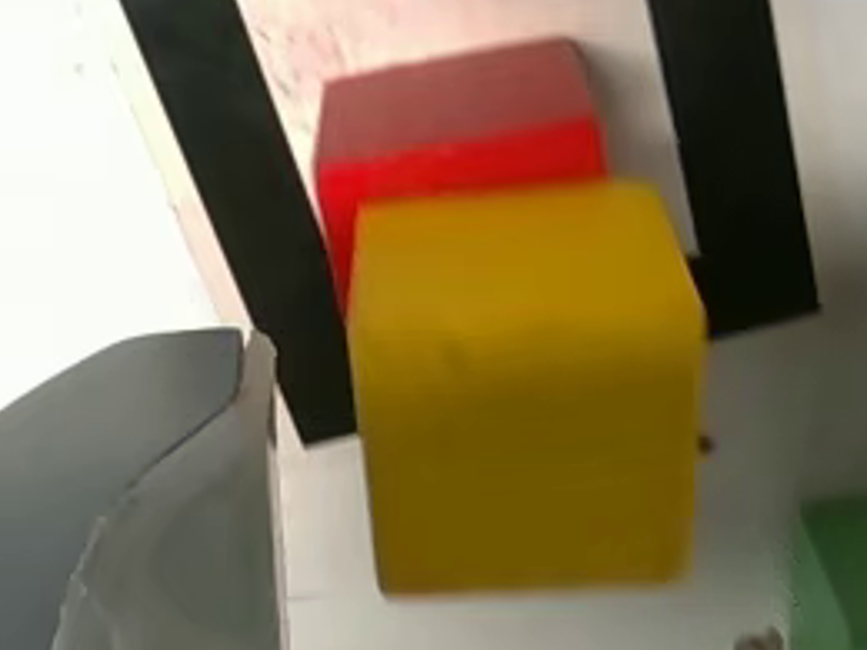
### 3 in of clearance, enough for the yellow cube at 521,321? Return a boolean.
True

